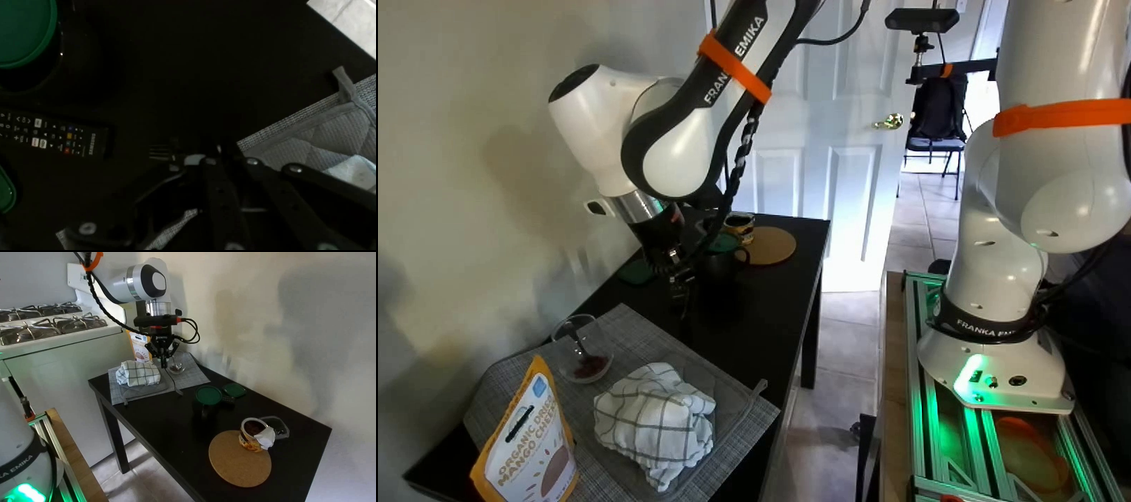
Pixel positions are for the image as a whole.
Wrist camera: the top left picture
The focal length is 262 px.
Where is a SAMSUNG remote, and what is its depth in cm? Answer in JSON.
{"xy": [41, 132], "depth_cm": 31.3}
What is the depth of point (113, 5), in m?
0.321
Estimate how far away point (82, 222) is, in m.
0.087
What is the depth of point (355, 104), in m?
0.288
